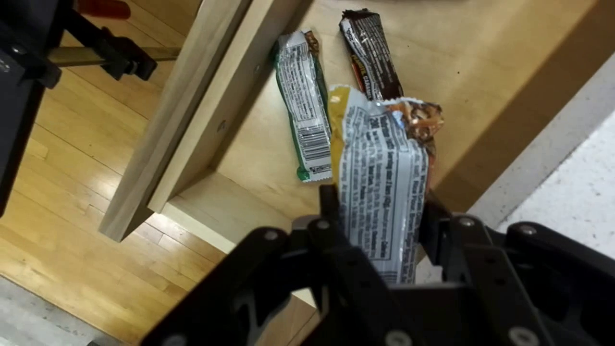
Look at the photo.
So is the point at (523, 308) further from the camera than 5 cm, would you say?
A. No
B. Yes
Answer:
B
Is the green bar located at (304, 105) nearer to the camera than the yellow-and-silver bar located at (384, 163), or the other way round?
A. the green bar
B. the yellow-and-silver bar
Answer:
B
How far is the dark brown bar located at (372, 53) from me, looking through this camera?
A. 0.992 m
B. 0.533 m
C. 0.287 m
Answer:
C
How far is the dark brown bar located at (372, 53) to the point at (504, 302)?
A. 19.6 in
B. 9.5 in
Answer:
B
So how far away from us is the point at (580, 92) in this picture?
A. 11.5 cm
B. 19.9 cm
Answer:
B
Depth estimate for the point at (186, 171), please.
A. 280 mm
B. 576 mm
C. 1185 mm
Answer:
A
